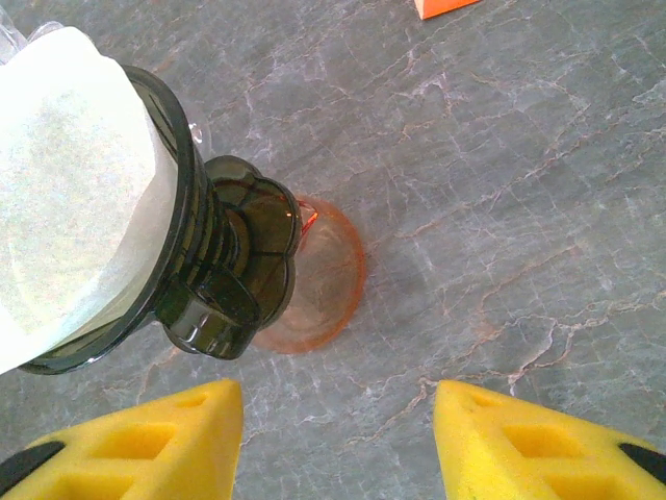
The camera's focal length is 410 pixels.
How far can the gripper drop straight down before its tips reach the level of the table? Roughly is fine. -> ~0.16 meters.
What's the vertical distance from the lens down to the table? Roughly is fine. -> ~0.25 meters.
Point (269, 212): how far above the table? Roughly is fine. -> ~0.11 meters.
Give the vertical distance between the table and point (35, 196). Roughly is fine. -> ~0.18 meters.
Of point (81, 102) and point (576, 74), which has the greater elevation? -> Point (81, 102).
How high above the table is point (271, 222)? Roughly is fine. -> ~0.11 meters.
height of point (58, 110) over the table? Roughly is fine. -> ~0.18 meters.
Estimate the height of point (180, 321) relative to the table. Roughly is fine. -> ~0.15 meters.
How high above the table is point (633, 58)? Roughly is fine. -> ~0.00 meters.
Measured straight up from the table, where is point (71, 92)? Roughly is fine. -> ~0.18 meters.
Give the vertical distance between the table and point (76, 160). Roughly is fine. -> ~0.18 meters.
